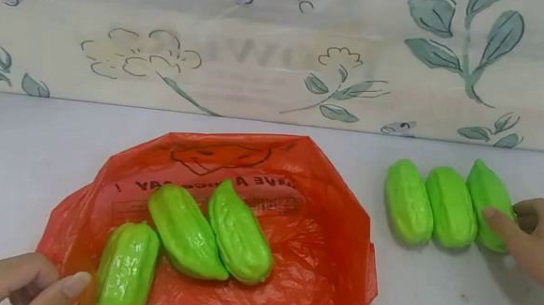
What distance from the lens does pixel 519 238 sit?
43.6cm

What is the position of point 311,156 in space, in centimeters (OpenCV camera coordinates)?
(4.1, 0.4, 46.8)

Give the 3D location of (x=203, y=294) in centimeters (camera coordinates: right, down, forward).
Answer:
(-6.4, 15.2, 46.0)

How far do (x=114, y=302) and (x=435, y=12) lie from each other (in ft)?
1.382

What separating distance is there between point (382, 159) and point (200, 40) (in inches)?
11.34

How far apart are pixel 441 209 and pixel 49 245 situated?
0.386 metres

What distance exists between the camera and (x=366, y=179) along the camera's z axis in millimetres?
576

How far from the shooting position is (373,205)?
1.779ft

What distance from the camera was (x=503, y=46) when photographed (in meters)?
0.465

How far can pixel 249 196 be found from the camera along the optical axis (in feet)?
1.763

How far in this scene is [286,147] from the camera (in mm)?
485

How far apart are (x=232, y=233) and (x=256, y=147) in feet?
0.318

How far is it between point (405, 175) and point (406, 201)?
42 mm

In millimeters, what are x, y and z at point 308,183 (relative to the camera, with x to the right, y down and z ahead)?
(40, 38, 498)

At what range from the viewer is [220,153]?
1.537 ft

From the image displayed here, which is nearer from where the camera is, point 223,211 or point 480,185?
point 223,211

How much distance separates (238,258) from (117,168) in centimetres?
14.4

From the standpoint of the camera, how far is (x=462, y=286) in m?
0.479

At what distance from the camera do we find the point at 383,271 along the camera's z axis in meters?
0.489

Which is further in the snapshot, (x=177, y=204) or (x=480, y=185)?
(x=480, y=185)
